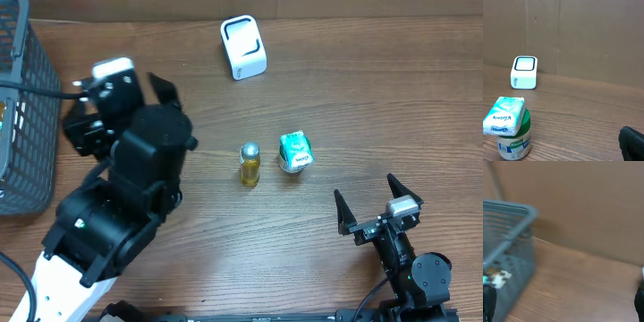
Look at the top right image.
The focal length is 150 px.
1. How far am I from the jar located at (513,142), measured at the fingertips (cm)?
18.0 centimetres
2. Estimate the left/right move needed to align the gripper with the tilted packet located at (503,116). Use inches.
left by 2.8 inches
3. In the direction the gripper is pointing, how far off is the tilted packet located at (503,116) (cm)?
10.3 centimetres
